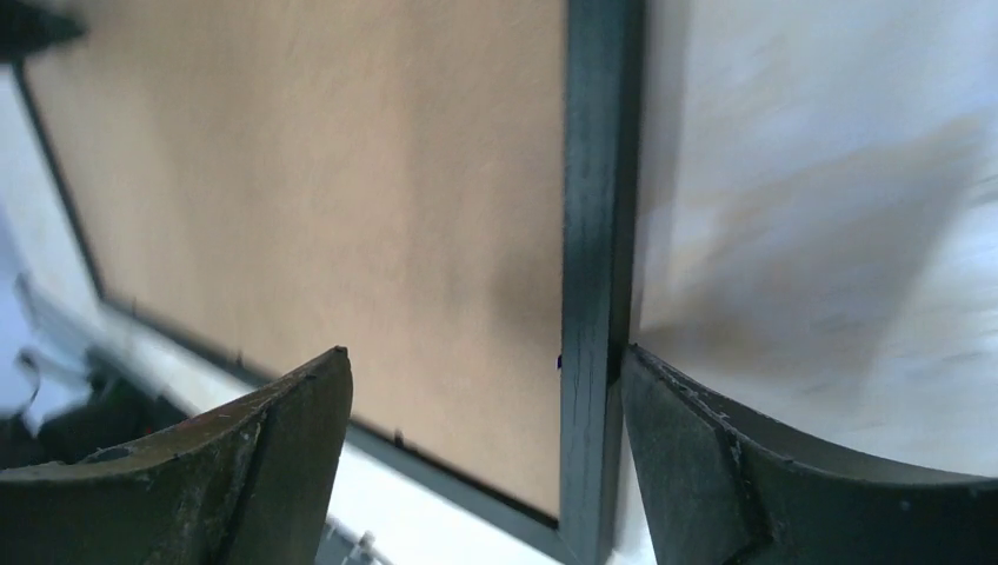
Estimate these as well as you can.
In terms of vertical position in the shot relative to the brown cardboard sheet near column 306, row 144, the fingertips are further down.
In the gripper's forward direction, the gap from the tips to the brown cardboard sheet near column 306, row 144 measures 3.9 inches.
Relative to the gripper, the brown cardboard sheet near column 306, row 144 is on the left.
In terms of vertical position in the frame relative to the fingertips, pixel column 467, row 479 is further down.
